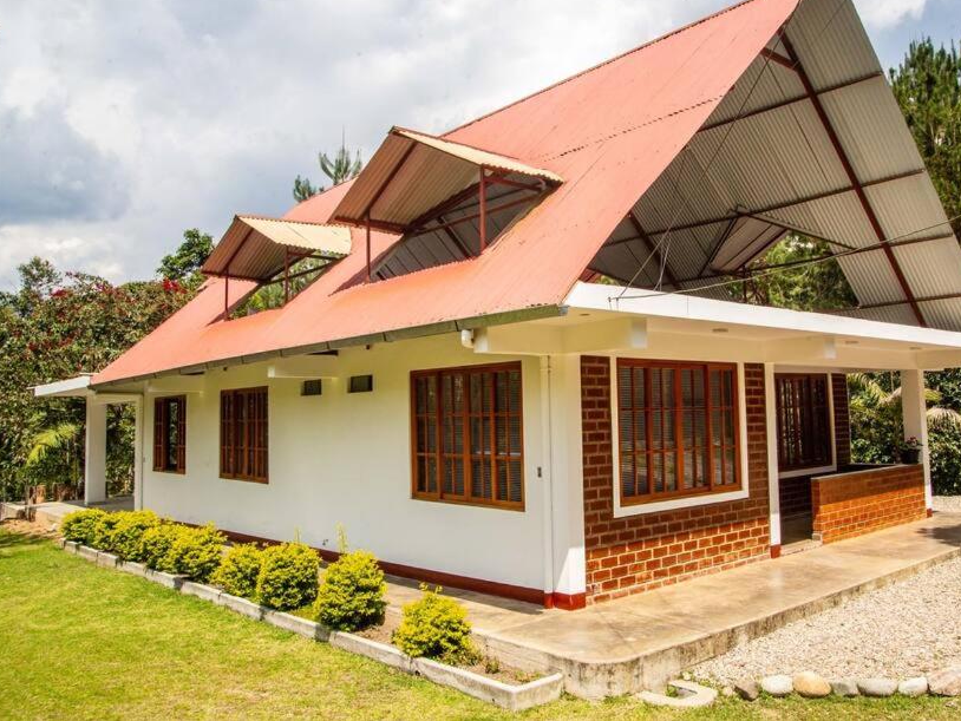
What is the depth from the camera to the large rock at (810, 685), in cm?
552.3
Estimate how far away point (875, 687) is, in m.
5.461
